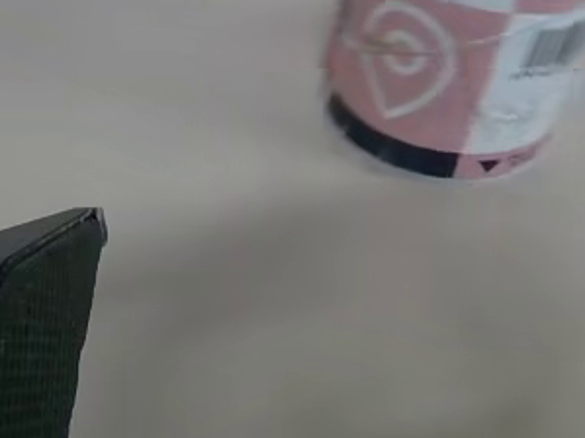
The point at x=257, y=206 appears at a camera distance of 18.1 centimeters.
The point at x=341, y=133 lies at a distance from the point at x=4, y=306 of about 13.9 centimeters.
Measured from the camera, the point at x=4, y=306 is 7.5 centimeters away.
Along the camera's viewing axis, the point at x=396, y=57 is 17.8 centimeters out.
